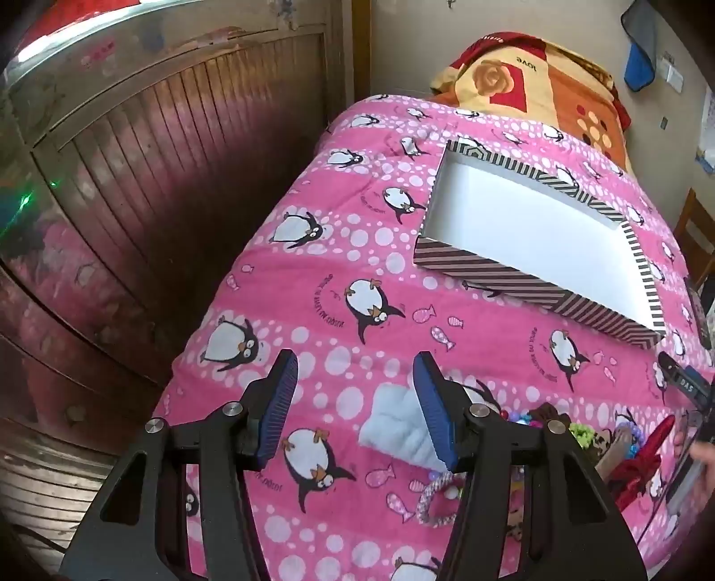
Operator: In three-dimensional space, how far apart are pixel (452, 347) and the shallow rectangular cardboard box at (531, 233) in inches? Format: JSON
Robot: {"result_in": 7.6}
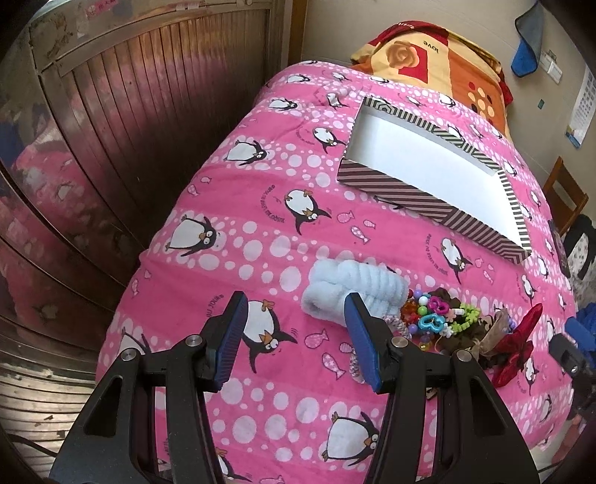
Operator: In three-dimensional space, how far apart are the brown wooden panel wall at (129, 130) and pixel (165, 144) in inches? Format: JSON
Robot: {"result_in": 3.7}
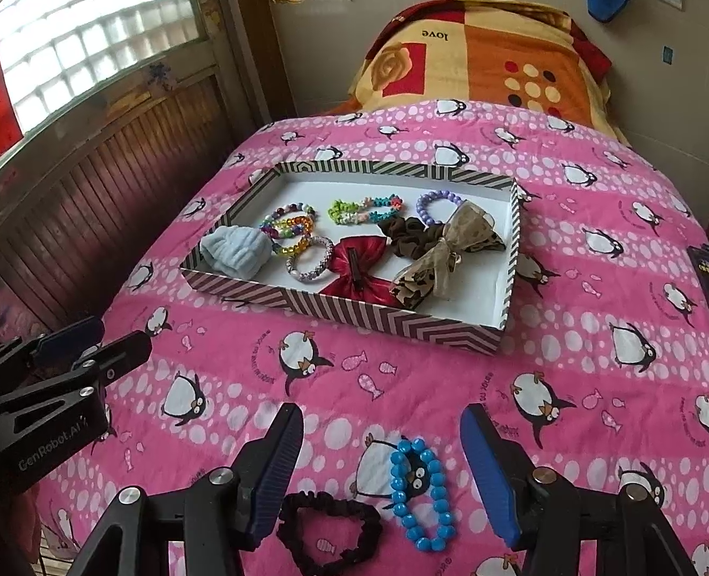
Operator: In three-dimensional space, how far apart are the black scrunchie at (328, 534) and pixel (469, 181) in inches? Format: JSON
Robot: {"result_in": 15.1}
